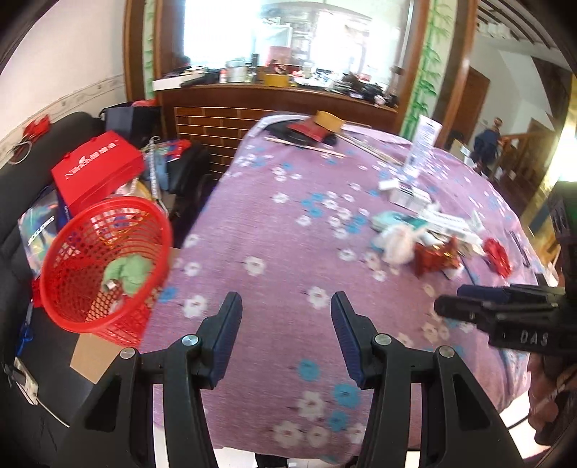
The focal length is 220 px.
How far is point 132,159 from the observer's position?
2.063ft

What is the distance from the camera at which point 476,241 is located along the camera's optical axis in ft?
0.819

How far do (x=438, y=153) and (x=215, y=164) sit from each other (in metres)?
1.068

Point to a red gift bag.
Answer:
[97, 173]

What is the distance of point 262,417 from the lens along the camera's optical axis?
13.8 cm

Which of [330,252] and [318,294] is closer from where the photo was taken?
[318,294]

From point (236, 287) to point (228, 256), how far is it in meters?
0.044

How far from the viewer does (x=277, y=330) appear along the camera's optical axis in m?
0.200

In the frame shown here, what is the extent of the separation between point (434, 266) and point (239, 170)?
1.165 feet

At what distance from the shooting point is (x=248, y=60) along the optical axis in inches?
31.59

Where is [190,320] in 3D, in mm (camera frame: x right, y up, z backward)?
(-95, -79, -192)

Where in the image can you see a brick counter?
[216,119]

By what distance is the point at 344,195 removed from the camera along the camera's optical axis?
1.235 ft

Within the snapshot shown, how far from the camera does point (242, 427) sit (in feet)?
0.423

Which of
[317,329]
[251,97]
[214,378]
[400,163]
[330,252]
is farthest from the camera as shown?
[251,97]

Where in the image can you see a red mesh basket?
(108, 266)

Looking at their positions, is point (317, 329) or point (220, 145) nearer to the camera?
point (317, 329)

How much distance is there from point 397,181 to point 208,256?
1.156 ft

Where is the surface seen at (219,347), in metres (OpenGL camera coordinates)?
(-0.026, -0.041, -0.074)

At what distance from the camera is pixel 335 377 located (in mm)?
169

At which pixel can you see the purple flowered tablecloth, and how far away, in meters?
(289, 252), 0.274 meters

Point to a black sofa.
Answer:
(22, 187)
